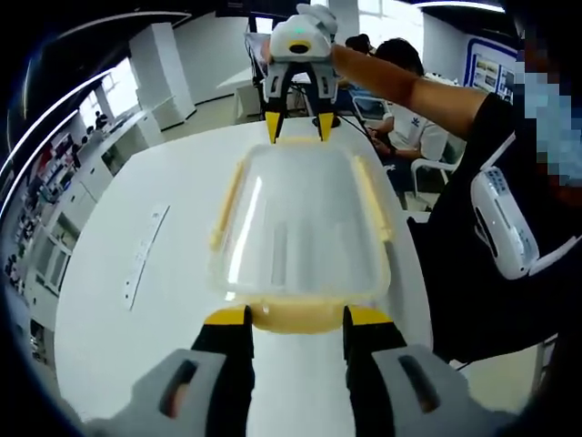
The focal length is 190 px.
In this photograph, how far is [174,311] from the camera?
26.4 cm

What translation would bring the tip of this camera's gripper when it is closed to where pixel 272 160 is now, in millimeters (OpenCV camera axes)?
(-27, -123, 113)

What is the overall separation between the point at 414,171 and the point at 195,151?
0.94 meters

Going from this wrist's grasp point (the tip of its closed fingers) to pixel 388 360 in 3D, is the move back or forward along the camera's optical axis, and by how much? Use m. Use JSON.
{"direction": "back", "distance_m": 0.077}

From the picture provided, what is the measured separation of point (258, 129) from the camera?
2.125ft

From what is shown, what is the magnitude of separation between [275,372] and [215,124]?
3.32 meters

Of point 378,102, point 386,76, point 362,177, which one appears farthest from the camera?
point 378,102

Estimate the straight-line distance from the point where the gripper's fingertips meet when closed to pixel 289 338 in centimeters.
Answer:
16.7

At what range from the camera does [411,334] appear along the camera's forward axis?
0.693 feet

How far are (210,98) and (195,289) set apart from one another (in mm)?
5079

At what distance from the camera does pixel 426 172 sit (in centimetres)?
90.1

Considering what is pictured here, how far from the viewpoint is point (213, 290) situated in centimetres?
29.1

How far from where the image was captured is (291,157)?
23.8 cm

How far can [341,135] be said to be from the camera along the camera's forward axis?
0.57 m

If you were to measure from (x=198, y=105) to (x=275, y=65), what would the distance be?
5235 mm

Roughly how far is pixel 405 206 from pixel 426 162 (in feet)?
1.53

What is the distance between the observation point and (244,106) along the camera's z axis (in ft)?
8.35

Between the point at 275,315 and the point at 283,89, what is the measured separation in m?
0.27

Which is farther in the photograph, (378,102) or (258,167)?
(378,102)

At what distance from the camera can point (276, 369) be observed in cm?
20.7

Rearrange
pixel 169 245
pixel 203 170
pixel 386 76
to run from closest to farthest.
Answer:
pixel 386 76 → pixel 169 245 → pixel 203 170

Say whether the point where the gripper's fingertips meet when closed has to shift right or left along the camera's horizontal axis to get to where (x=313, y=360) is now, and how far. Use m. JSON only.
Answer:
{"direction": "right", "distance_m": 0.027}

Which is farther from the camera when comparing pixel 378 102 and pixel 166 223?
pixel 378 102

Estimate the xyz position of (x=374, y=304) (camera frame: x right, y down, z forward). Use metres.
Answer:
(0.121, 0.133, 0.254)

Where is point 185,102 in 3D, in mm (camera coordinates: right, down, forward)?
(-2389, -2504, 3117)

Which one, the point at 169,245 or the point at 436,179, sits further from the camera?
the point at 436,179

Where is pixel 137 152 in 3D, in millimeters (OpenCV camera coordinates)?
(-2416, -993, 2061)
